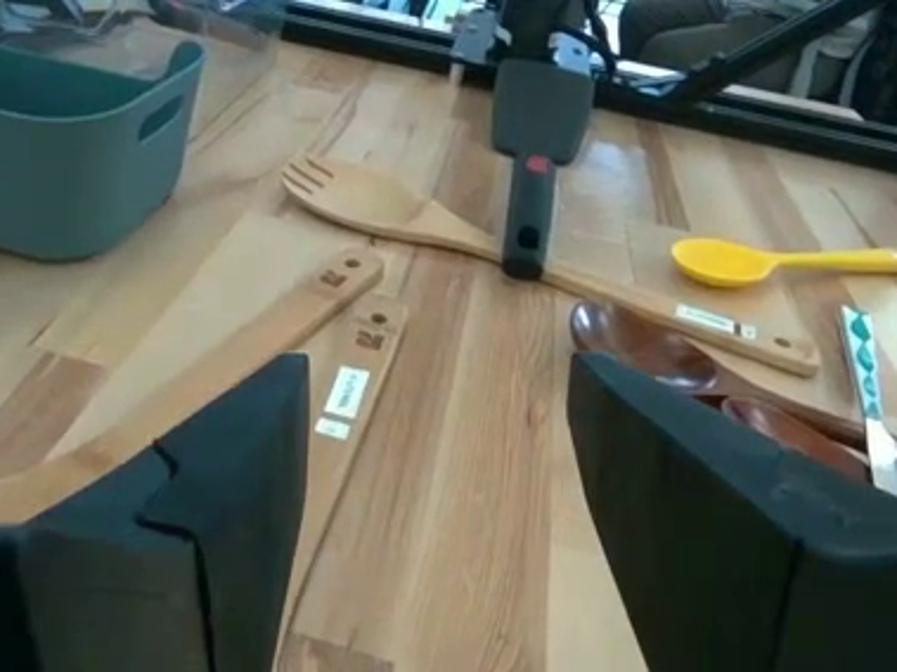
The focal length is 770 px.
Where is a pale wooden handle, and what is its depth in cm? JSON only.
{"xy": [789, 353], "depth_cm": 38.5}
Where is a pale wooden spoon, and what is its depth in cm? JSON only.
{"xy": [353, 195], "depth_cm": 46.6}
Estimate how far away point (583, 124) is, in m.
0.577
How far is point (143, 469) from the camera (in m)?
0.070
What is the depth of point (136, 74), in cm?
44.4
